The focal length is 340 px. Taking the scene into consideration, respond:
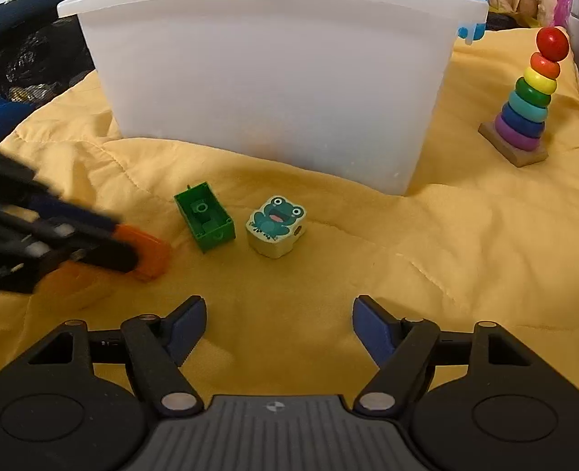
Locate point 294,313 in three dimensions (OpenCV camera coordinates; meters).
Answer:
(0.003, 0.037, 0.159)

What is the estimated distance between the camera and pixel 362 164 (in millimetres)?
199

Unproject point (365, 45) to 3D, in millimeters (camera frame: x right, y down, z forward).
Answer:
(37, -89, 139)

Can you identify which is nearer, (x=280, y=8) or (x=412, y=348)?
(x=412, y=348)

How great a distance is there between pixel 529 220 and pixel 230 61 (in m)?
0.217

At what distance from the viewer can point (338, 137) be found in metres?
0.189

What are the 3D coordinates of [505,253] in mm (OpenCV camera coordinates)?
(130, 12, 173)

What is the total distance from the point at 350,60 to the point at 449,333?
13.0cm

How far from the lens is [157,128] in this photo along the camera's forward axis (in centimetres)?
23.1

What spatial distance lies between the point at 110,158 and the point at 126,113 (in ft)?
0.123

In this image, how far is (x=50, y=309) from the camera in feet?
0.501

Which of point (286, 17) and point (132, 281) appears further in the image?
point (132, 281)

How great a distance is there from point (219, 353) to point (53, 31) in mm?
1051

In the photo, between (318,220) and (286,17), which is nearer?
(286,17)

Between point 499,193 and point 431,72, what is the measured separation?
123 millimetres

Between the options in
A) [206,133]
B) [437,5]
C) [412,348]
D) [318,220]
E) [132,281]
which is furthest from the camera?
[206,133]

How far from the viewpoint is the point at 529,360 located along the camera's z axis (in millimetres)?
62

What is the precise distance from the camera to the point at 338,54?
14.7 centimetres

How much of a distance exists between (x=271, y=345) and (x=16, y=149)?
319 millimetres

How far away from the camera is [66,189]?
0.205 m

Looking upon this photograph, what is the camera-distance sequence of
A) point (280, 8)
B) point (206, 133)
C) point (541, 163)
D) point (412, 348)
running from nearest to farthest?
point (412, 348) → point (280, 8) → point (206, 133) → point (541, 163)

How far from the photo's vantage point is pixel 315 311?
15.9cm

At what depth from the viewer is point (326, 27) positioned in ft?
0.448
